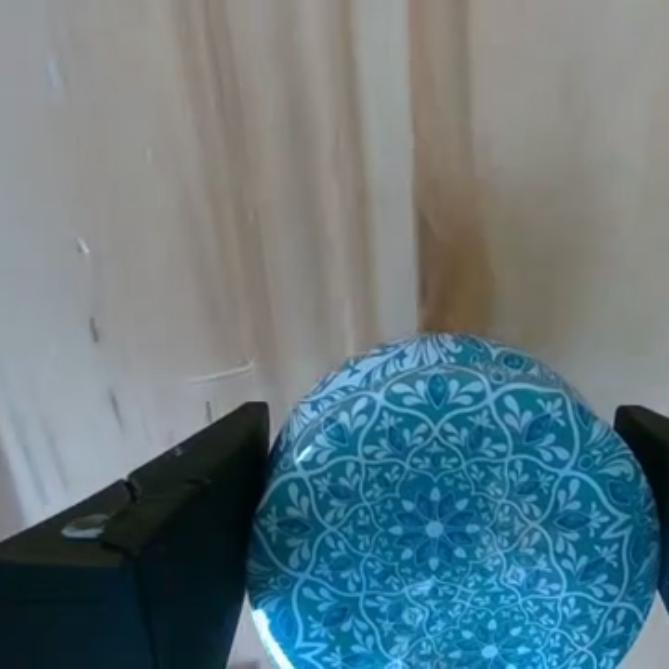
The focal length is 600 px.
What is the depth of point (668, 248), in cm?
12.5
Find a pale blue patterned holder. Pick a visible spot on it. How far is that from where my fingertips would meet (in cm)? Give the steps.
Where the fingertips would meet: at (446, 446), depth: about 11.0 cm
Pale blue patterned holder: at (454, 550), depth: about 8.2 cm
Forward = object depth - fingertip depth = 8.2 - 11.0 = -2.8 cm
Right of the fingertips: about -0.1 cm
Down from the fingertips: about 0.9 cm
Distance = sqrt(forward^2 + right^2 + down^2) = sqrt((-2.8)^2 + (-0.1)^2 + 0.9^2) = 2.9 cm
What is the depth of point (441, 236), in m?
0.12
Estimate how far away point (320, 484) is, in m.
0.08
